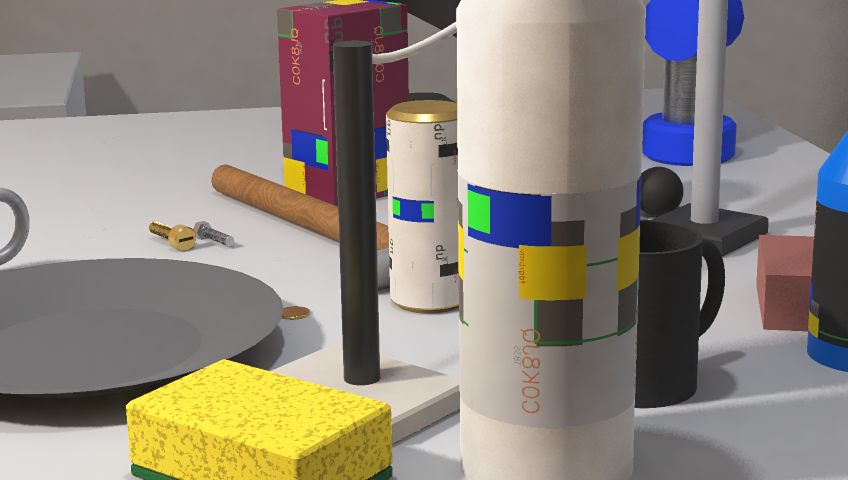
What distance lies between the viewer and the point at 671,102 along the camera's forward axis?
1.360 meters

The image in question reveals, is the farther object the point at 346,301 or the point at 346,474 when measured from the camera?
the point at 346,301

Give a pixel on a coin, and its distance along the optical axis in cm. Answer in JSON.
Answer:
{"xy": [295, 313], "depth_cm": 98.1}

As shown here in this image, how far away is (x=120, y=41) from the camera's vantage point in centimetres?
370.7

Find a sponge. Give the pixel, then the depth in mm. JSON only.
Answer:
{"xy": [257, 429], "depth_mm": 711}

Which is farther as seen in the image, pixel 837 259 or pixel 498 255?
pixel 837 259

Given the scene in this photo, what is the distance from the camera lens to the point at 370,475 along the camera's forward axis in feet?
2.402

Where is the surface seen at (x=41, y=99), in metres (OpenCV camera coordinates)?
(-0.754, -0.277, 2.935)

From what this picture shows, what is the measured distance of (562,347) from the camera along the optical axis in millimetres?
696

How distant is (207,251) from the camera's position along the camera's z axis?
44.22 inches

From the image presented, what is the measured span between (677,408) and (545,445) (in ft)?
0.469

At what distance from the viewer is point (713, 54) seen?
108.4 cm

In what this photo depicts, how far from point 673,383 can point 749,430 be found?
0.052m

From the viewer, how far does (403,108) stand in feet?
3.157

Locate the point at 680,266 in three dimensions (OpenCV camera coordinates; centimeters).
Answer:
(13.9, 1.4, 80.9)

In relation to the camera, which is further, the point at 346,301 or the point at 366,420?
the point at 346,301

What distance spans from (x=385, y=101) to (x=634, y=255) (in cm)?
56.6

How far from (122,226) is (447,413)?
464mm

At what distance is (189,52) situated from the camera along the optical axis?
367.3 centimetres
